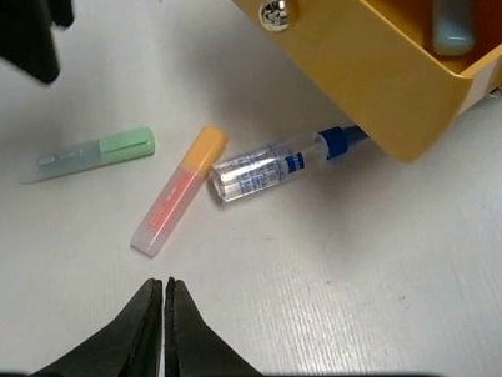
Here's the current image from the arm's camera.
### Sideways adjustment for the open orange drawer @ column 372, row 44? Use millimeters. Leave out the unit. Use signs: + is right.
+100

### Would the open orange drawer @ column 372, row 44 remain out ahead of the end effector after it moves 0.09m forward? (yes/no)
yes

